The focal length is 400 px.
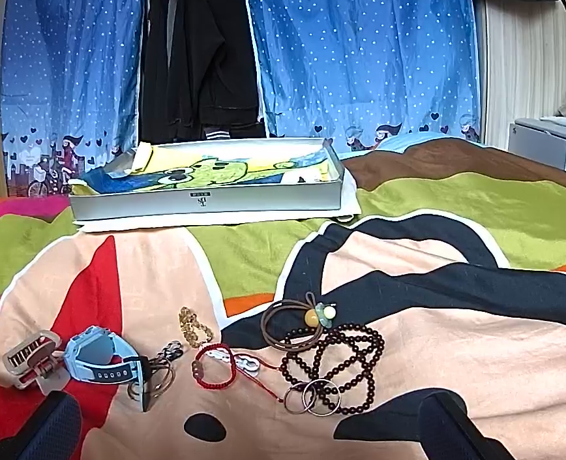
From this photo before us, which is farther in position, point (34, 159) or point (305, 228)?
point (34, 159)

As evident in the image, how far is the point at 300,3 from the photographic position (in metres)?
1.056

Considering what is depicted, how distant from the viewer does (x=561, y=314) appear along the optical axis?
0.295 meters

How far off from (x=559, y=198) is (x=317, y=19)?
0.863 m

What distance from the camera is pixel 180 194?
45.5 centimetres

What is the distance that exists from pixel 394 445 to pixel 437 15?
1.111m

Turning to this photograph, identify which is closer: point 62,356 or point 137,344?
point 62,356

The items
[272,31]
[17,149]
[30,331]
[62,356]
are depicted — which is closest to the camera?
[62,356]

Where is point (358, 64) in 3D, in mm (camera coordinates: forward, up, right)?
(1088, 484, 225)

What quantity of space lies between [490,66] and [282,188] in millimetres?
1007

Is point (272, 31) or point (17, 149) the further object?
point (17, 149)

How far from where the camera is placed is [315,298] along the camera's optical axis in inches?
15.01

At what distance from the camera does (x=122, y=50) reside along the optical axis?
3.588ft

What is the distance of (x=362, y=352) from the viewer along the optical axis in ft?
1.058

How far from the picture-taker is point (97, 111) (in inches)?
46.67

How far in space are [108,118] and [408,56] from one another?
3.052 ft

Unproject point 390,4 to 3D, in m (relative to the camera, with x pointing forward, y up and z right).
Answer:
(1.010, 0.664, 0.320)

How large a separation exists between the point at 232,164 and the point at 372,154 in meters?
0.234

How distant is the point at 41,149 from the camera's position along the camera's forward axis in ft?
4.156

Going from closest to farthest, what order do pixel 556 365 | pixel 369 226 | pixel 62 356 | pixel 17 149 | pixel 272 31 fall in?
pixel 556 365, pixel 62 356, pixel 369 226, pixel 272 31, pixel 17 149

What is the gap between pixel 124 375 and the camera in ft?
1.006

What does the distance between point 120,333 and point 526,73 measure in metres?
1.308

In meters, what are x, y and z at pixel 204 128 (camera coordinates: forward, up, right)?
(1.269, 0.335, -0.251)
